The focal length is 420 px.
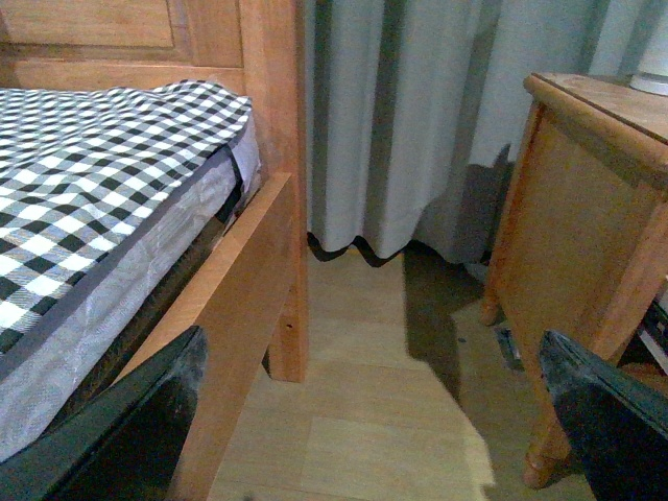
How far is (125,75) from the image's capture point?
0.500 m

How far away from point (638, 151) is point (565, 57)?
53.9cm

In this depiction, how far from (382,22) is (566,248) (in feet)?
1.861

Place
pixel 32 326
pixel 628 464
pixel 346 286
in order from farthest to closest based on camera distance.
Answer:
1. pixel 346 286
2. pixel 32 326
3. pixel 628 464

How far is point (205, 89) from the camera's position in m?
0.443

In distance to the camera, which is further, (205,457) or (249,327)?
(249,327)

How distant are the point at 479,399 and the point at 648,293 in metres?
0.378

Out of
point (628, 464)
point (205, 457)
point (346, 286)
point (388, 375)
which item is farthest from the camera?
point (346, 286)

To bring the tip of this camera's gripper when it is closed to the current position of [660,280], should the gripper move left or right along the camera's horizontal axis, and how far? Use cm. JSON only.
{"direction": "right", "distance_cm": 30.7}

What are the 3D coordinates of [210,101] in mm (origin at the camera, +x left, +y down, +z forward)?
(126, -158, 423)

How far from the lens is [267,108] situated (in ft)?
1.545

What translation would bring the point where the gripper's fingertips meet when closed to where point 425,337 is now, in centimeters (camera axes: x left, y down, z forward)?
(-17.8, 14.5, 75.0)

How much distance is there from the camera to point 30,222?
211 millimetres

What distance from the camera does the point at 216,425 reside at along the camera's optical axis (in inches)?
12.29

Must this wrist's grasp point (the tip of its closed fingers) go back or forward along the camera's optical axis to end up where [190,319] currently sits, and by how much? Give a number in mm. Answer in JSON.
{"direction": "forward", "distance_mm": 165}

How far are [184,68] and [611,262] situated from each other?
51.5cm

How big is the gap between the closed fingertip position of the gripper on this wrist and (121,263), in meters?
0.194

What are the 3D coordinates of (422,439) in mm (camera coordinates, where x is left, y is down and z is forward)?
(-138, 287, 648)

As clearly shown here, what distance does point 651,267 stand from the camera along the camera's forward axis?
1.296 ft

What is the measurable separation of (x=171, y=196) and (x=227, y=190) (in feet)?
0.298

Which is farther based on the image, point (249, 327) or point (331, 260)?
point (331, 260)

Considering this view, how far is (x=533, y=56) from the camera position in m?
0.789

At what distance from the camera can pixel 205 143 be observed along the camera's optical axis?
349 mm

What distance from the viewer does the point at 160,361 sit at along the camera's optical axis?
0.085 meters

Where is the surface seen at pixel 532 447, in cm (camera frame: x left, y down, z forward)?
(-27.7, 26.6, 57.5)

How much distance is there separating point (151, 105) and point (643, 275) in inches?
19.60

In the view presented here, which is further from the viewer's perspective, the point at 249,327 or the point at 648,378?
the point at 648,378
